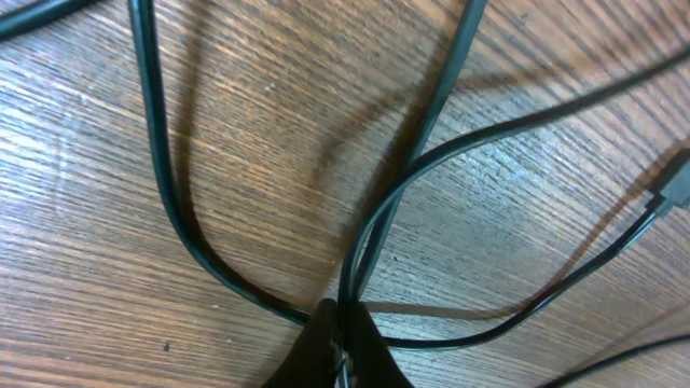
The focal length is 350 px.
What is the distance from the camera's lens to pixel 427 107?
83mm

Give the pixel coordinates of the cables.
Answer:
(160,162)

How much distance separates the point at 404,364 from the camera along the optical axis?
0.430ft

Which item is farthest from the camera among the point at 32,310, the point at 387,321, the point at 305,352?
the point at 387,321

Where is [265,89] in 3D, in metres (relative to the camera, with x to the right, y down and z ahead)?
(-0.017, -0.022, 0.073)

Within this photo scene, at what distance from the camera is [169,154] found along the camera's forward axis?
0.075 meters

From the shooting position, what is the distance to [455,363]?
0.138 meters

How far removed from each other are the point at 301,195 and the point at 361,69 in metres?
0.033

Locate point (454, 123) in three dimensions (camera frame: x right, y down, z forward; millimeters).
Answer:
(27, -18, 87)

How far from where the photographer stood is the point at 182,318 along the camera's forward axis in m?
0.098

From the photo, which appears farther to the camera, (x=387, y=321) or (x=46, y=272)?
(x=387, y=321)

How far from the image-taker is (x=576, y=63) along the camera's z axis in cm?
8.6

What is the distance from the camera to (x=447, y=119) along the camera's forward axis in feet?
0.281

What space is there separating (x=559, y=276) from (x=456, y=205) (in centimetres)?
5.9

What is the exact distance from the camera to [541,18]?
79 millimetres

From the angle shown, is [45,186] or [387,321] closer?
[45,186]

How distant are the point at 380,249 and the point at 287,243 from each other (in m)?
0.026

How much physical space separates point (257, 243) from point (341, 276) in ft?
0.085
